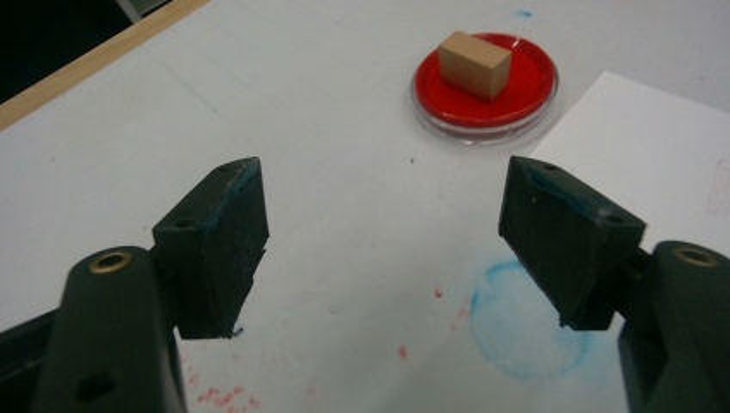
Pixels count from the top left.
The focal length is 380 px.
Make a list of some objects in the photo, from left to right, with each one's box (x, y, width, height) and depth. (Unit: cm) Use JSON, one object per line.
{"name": "red round dish", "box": [413, 33, 145, 96], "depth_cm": 20.2}
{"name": "wooden block", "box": [439, 31, 72, 71], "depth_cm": 18.4}
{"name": "white paper sheet", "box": [532, 72, 198, 183], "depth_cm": 17.6}

